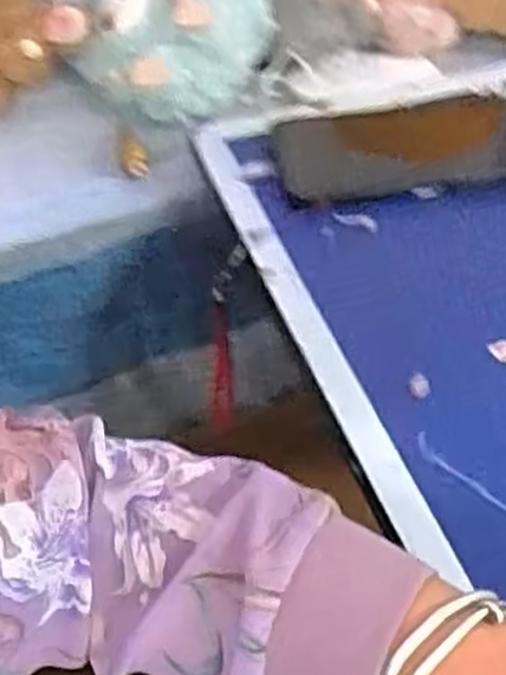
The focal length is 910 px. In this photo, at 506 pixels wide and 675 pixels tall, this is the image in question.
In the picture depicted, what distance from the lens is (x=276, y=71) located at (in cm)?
69.3

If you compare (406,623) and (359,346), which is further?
(359,346)

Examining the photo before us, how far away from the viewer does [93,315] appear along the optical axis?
2.115ft

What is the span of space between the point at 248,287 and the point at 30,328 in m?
0.163

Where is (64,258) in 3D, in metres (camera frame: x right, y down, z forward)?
(-0.123, -0.050, 0.593)

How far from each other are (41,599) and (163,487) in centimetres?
5.9

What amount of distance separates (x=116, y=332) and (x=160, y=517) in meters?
0.356

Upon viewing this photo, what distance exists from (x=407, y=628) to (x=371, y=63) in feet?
1.664

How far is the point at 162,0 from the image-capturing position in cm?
64.7

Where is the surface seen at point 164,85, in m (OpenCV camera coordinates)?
(-0.060, -0.169, 0.632)

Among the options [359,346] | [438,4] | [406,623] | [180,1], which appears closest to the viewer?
[406,623]

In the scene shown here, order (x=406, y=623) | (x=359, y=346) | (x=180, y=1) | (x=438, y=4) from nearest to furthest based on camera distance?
(x=406, y=623) < (x=359, y=346) < (x=180, y=1) < (x=438, y=4)

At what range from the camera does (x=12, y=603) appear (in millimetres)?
298

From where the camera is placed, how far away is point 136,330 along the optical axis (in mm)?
673

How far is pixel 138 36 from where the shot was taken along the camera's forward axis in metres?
0.653

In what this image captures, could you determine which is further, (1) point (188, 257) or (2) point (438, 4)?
(2) point (438, 4)

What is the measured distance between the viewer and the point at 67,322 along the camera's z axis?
64.0 cm

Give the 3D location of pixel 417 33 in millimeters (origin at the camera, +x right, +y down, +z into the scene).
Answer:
(124, -228, 716)

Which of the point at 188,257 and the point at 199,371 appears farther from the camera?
the point at 199,371

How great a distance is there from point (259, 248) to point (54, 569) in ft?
0.886

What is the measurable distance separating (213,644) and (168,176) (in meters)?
0.388

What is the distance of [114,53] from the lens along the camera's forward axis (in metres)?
0.660

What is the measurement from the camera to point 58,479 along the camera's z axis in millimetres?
324
